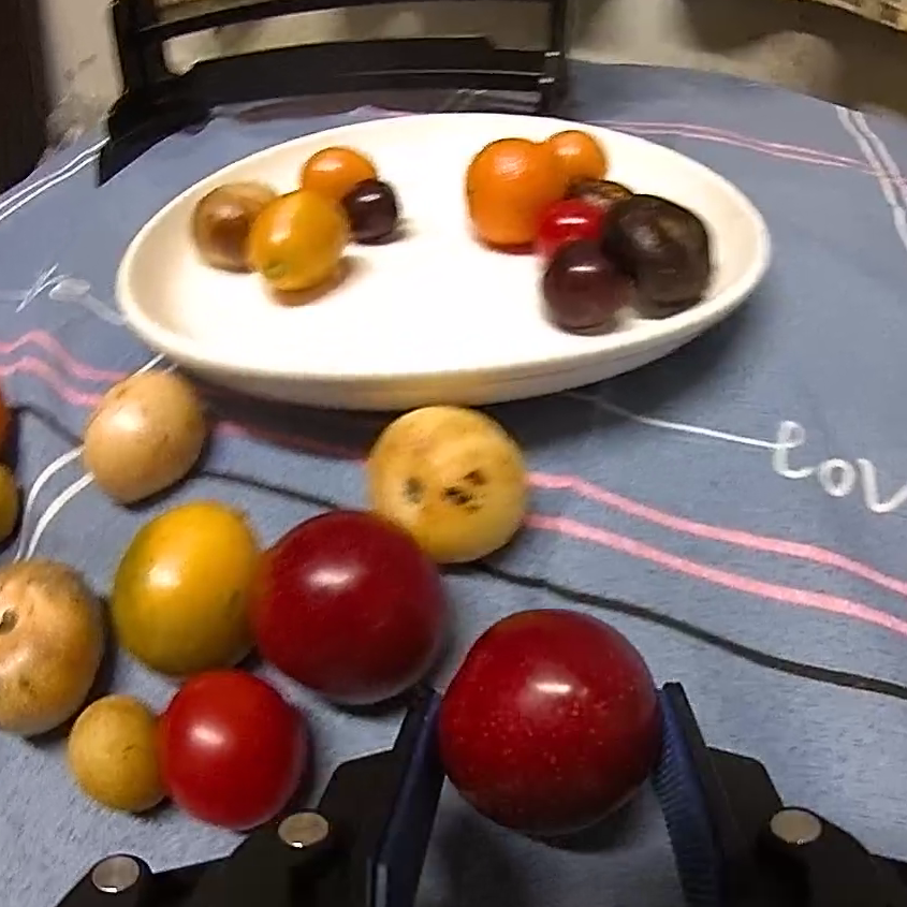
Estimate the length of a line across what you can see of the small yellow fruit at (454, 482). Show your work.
True size ≈ 4.0 cm
Endpoints: (387, 427), (515, 532)
Size in the image = √((515 − 387)² + (532 − 427)²) = 166 px
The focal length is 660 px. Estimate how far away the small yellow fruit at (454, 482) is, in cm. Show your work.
Depth = focal length × true size / size in the image = 660 × 4.0 / 166 = 15.9 cm
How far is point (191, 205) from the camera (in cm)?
24.4
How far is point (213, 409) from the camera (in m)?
0.197
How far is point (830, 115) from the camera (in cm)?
41.6
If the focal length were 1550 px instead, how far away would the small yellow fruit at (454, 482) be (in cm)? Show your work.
Depth = focal length × true size / size in the image = 1550 × 4.0 / 166 = 37.3 cm
